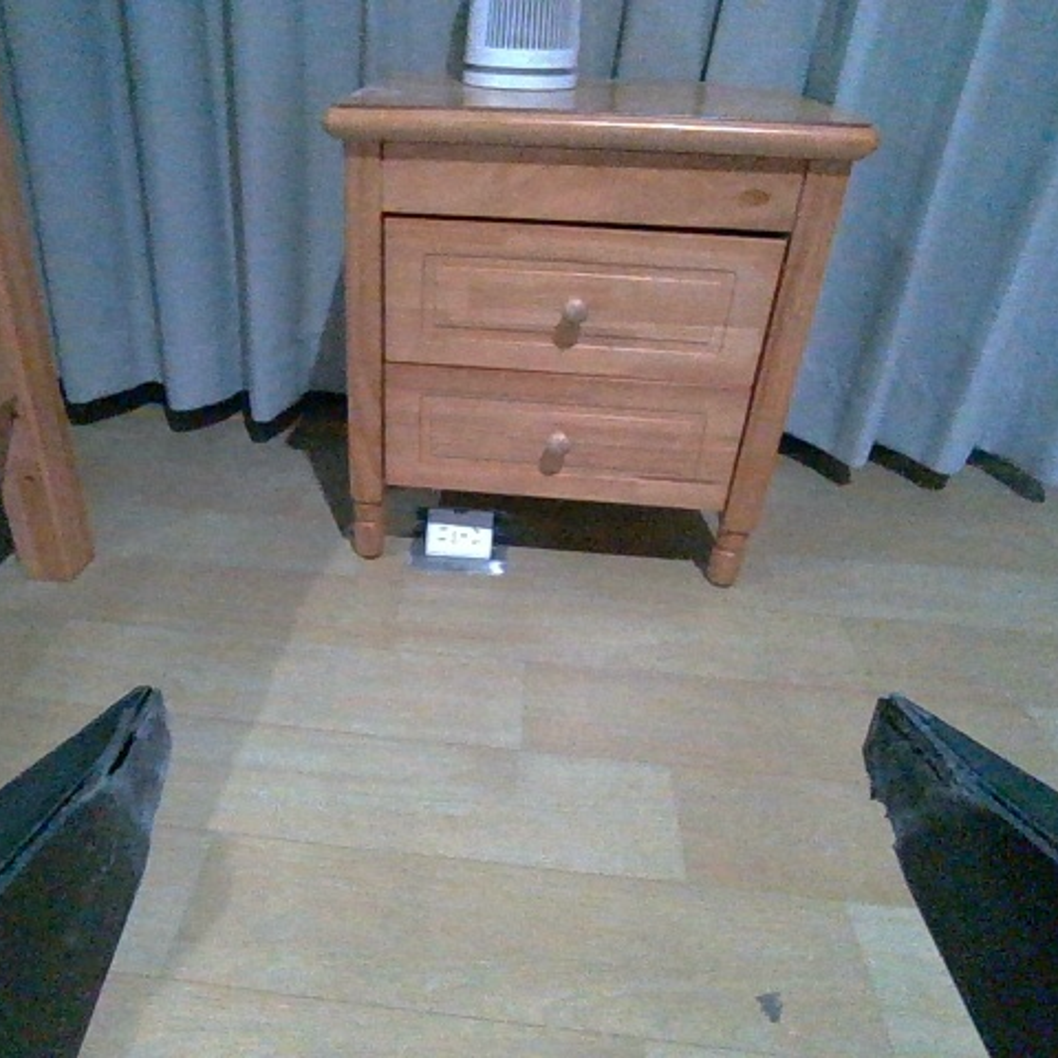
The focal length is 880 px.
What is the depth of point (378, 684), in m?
0.872
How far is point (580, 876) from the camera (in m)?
0.688
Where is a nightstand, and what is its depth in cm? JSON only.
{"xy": [585, 265], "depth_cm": 82.3}
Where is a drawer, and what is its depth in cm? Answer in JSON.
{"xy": [660, 307], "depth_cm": 83.4}
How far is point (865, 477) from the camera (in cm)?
126.2
